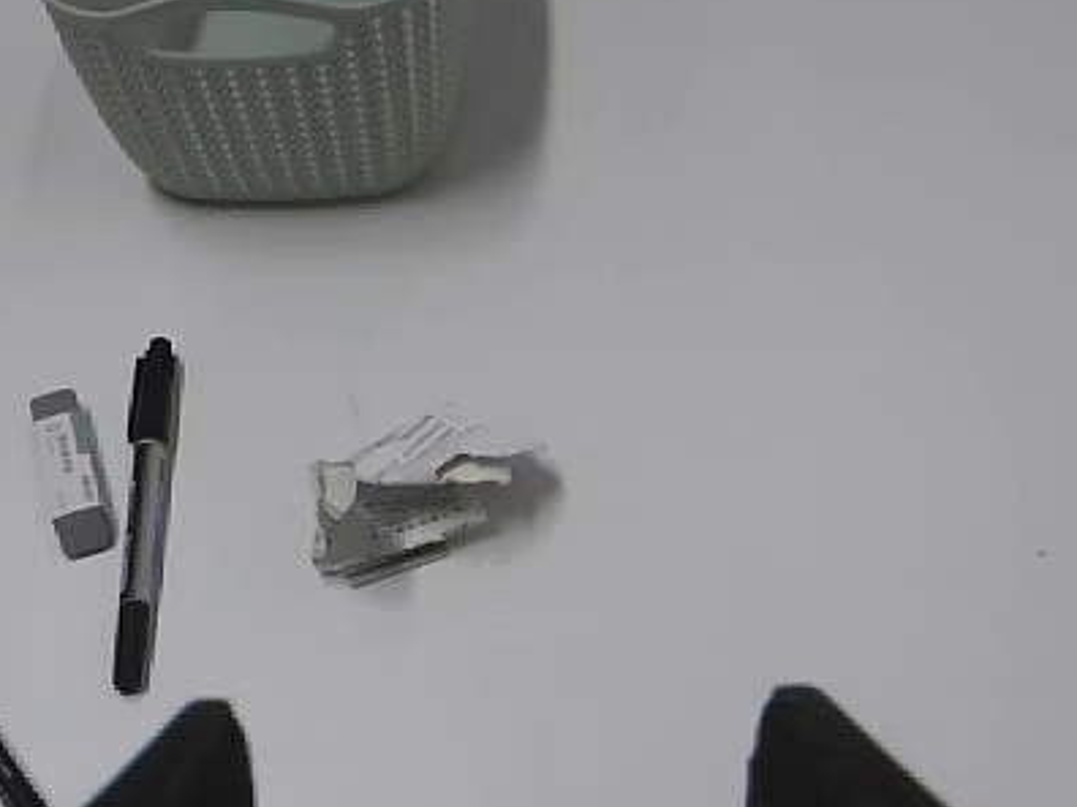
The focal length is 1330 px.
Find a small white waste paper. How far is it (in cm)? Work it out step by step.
Location: (392, 506)
Edge pixels: (315, 538), (527, 445)
Span in the image = √((527 - 315)² + (538 - 445)²) = 232 px
Real span ≈ 7.2 cm
Depth = focal length × real span / span in the image = 1330 × 7.2 / 232 = 41.3 cm
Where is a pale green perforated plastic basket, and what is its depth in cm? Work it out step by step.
Location: (267, 58)
Edge pixels: (72, 58), (460, 58)
Span in the image = 460 - 72 = 388 px
Real span ≈ 13.5 cm
Depth = focal length × real span / span in the image = 1330 × 13.5 / 388 = 46.3 cm
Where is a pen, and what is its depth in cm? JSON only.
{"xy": [159, 365], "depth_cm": 45.7}
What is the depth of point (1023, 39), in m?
0.56
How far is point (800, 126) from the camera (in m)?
0.53
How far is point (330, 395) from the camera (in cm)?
45.5
